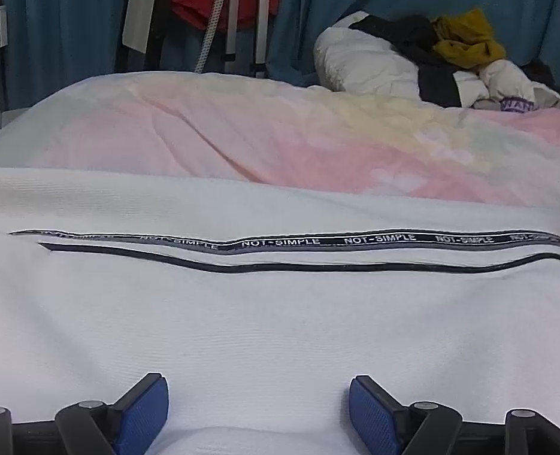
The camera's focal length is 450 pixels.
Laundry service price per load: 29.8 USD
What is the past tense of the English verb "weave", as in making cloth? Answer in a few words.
It is "wove".
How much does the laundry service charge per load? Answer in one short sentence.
It charges 29.8 USD per load.
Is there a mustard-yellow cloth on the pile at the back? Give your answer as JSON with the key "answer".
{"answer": "yes"}
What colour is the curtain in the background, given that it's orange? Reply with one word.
Blue
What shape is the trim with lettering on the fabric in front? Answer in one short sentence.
It is a long, thin, slightly wavy strip.
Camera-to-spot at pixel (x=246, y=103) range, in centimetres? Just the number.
51.0
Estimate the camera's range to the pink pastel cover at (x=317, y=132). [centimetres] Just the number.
48.5
